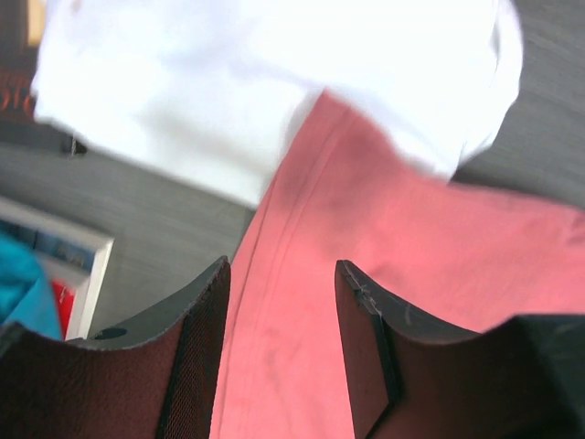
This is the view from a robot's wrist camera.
Prompt: Which is the far one, the surface at <391, 352> or the surface at <102, 259>? Reply in plain English.
Response: The surface at <102, 259>.

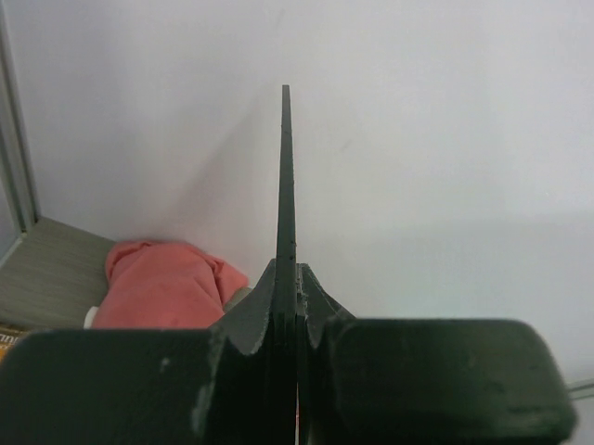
Prompt: Which is the far one, the surface at <185, 191> or the surface at <522, 36>? Reply in plain English.
Response: The surface at <185, 191>.

